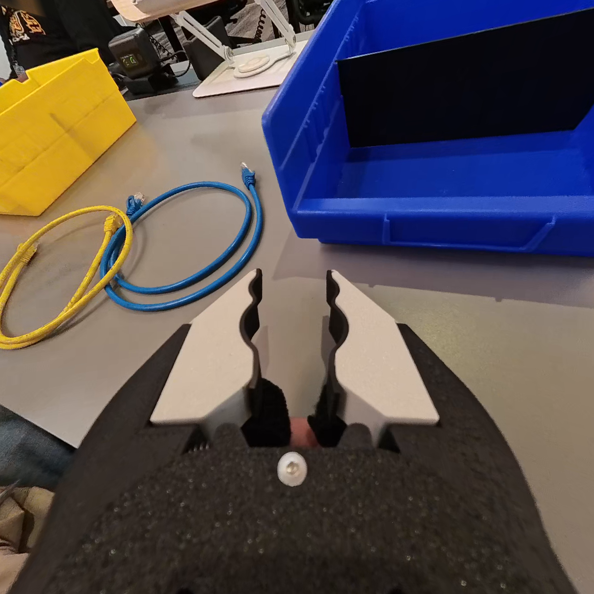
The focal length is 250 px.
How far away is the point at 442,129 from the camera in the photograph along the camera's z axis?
22.9cm

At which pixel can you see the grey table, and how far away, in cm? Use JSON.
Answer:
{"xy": [482, 353], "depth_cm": 14.3}

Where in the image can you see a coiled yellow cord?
(74, 276)

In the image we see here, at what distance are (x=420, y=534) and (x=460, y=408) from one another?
0.034 metres

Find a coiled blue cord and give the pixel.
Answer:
[199, 254]

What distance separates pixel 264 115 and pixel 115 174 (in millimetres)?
380

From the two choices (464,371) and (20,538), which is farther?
(20,538)

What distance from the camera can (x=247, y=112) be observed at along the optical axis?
386 mm

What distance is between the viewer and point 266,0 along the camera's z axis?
13.93 inches

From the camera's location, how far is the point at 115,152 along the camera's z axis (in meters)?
0.438

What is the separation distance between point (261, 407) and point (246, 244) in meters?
0.147

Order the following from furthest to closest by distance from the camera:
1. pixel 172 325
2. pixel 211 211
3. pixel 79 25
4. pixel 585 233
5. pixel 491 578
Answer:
pixel 79 25
pixel 211 211
pixel 172 325
pixel 585 233
pixel 491 578

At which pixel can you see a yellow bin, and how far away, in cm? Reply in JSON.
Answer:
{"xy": [58, 135], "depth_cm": 37.9}

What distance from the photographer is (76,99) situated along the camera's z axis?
39.2 cm

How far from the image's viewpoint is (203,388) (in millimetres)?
70

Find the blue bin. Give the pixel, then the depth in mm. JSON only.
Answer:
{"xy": [418, 221], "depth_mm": 144}

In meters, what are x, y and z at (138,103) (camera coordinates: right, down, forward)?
(-0.349, -0.426, 0.549)

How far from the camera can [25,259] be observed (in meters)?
0.312

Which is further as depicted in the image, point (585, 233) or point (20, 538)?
point (20, 538)

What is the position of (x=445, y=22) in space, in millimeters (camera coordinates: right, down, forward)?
(156, -289, 262)

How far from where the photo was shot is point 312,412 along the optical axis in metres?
0.149

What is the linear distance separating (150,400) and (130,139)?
562 mm
